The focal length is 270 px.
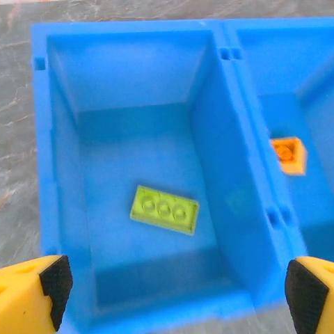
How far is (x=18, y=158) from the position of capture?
0.284 m

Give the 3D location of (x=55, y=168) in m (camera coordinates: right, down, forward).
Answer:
(-0.072, 0.001, 0.177)

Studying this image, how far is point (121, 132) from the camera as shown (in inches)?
12.01

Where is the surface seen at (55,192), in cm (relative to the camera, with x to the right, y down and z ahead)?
(-6.9, 1.6, 17.0)

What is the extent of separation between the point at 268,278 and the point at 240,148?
9.5cm

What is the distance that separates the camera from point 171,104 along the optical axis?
322 millimetres

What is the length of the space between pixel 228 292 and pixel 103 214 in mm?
137

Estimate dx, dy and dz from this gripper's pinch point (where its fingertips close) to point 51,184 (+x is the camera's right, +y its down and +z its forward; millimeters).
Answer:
(-76, -24, 78)

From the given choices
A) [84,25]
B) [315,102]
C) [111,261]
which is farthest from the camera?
[315,102]

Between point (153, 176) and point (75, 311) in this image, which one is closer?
point (75, 311)

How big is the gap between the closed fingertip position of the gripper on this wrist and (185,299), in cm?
15.8

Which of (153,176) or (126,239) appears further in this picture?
(153,176)

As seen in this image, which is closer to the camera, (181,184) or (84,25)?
(84,25)

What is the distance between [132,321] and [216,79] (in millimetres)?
203

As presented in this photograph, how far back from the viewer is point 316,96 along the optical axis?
0.320 metres

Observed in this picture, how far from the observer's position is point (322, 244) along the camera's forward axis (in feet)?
0.967

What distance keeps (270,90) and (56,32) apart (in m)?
0.250

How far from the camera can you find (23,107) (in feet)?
0.991

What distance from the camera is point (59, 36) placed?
0.208 meters

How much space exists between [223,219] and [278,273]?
84mm

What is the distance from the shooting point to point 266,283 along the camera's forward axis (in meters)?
0.193

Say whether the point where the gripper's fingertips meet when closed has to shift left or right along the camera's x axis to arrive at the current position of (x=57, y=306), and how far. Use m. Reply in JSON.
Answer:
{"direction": "left", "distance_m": 0.038}

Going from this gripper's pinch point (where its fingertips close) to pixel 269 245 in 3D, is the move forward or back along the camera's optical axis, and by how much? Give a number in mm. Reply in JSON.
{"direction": "forward", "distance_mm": 88}

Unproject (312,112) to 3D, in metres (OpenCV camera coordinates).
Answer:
(0.179, -0.066, 0.329)

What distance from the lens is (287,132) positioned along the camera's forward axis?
33.4 cm

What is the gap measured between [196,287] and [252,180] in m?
0.133

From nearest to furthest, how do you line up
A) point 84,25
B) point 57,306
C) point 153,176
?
point 57,306
point 84,25
point 153,176
